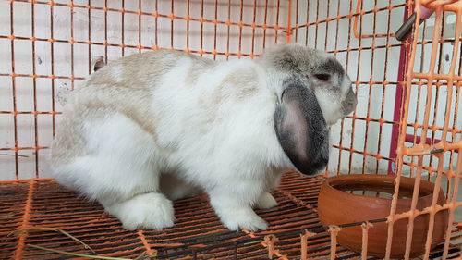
> If I'm looking through this camera, how far away is the terracotta water bowl?
A. 102.9 centimeters B. 63.9 centimeters
B.
> If I'm looking through this camera, how far away is pixel column 229, row 159?
A. 48.4 centimeters B. 71.3 centimeters C. 155.1 centimeters D. 105.2 centimeters
B.
> If I'm looking through this camera, how far away is pixel column 257, row 79?
A. 33.2 centimeters B. 72.5 centimeters
B.
> If I'm looking through this camera, how far away is pixel column 372, row 180?
A. 46.9 centimeters B. 75.0 centimeters
B.
